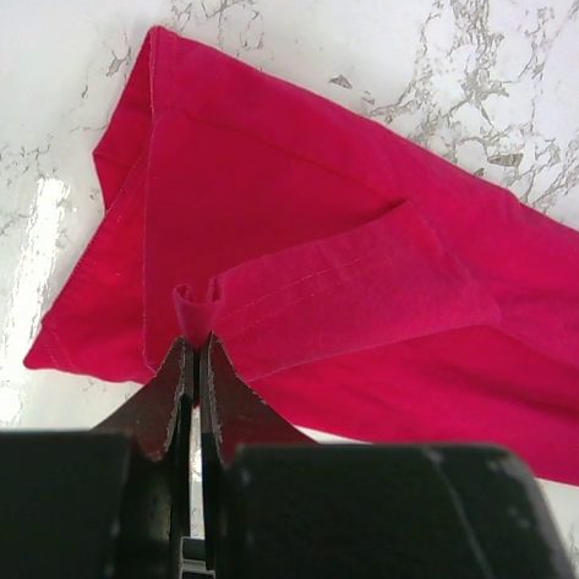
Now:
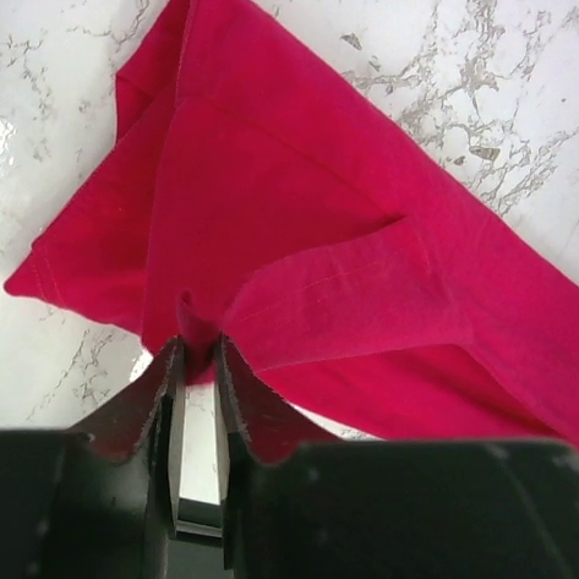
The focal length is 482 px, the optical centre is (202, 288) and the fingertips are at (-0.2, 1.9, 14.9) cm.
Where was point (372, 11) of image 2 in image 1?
[357, 50]
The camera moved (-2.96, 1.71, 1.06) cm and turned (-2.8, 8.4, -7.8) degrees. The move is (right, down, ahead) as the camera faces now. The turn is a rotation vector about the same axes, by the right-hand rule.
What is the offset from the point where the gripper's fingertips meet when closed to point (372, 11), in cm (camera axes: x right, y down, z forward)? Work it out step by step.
Same point in image 1: (357, 50)
Lens distortion: small
Corrected for the turn = (357, 50) rotated by (2.8, -8.4, 7.8) degrees = (316, 49)
Shift in x = 316 - 372 = -56 px
Pixels from centre = 316 - 202 = 114 px
Depth = (focal length * move right - pixels from centre * move ahead) / shift = (482 * (-2.96) - 114 * 1.06) / (-56) = (-1426.72 - 120.84) / (-56) = -1547.56 / (-56) = 27.6 cm
Right of the camera ~ 9.9 cm
Down from the camera ~ -16.1 cm
From the fingertips = (right, down, depth) - fingertips = (9.9, -16.1, 27.6) - (-0.2, 1.9, 14.9) = (10.1, -18.0, 12.7) cm
Is that point where the fingertips would close? no
